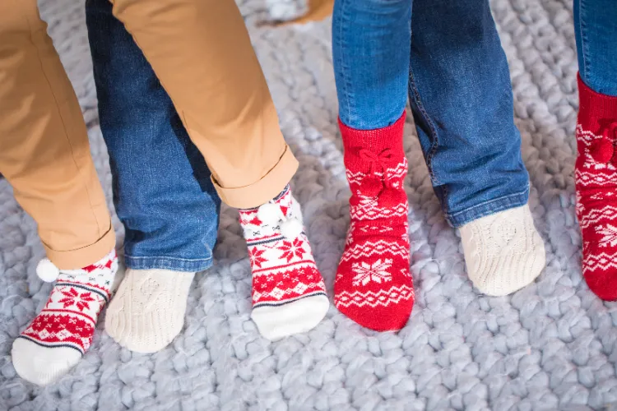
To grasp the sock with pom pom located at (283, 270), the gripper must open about eight centimetres.
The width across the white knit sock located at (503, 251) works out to eleven centimetres.
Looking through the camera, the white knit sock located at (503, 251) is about one hundred twenty centimetres away.
